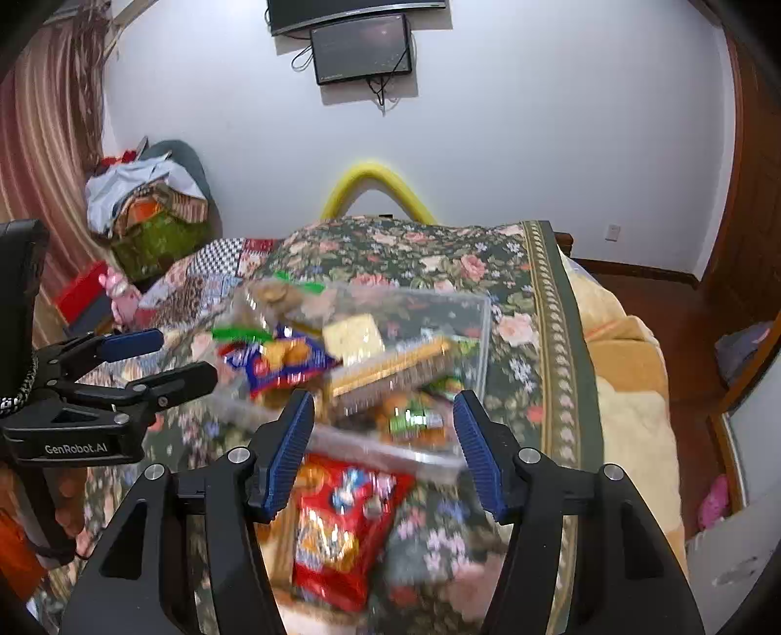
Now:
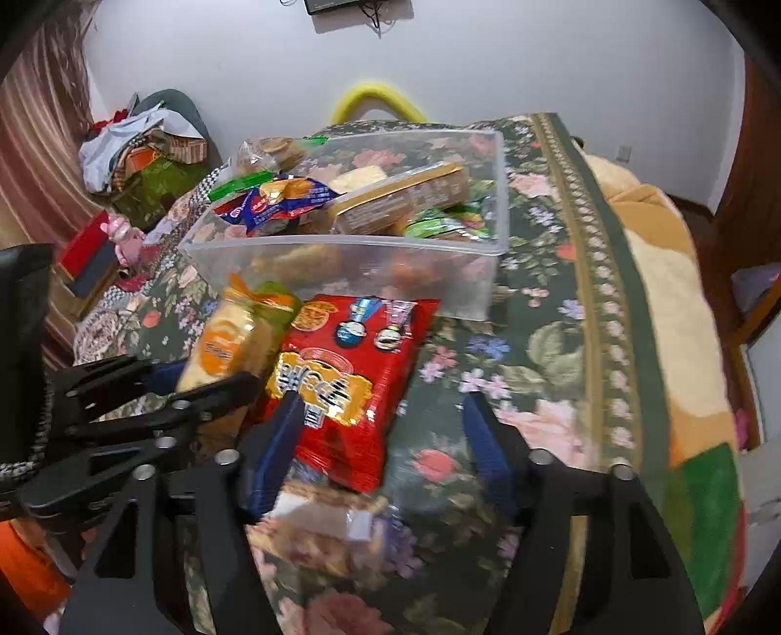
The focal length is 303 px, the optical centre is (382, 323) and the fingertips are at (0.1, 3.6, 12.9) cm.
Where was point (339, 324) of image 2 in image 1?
[333, 491]
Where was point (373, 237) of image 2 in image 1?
[363, 434]
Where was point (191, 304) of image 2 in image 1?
[193, 420]
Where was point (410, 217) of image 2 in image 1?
[397, 400]
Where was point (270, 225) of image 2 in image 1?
[271, 388]
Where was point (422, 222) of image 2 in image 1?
[406, 412]
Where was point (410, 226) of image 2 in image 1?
[395, 415]
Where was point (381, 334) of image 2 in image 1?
[367, 505]
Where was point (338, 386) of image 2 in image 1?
[333, 542]
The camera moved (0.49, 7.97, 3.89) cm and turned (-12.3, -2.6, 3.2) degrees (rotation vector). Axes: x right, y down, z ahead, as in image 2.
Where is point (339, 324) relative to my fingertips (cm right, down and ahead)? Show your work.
Match in image 1: (333, 491)
Lens distortion: too large to triangulate
Estimated depth ≈ 18.0 cm
Right of the camera = (x - centre x) × depth / focal length = (339 - 382) × 18.0 / 303 = -2.6 cm
Down from the camera = (y - centre y) × depth / focal length = (324 - 323) × 18.0 / 303 = 0.1 cm
Offset = (right, down, depth) - fingertips = (-2.6, 0.1, 18.0) - (0.1, 3.6, 12.9) = (-2.7, -3.5, 5.1) cm
Would the fingertips close on that exact spot? no
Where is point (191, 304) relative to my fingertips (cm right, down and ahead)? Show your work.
Match in image 1: (193, 420)
Lens distortion: too large to triangulate
Estimated depth ≈ 28.5 cm
Right of the camera ≈ -21.0 cm
Down from the camera ≈ -2.2 cm
Offset = (right, down, depth) - fingertips = (-21.0, -2.2, 28.5) - (0.1, 3.6, 12.9) = (-21.1, -5.8, 15.6) cm
Would the fingertips close on that exact spot? no
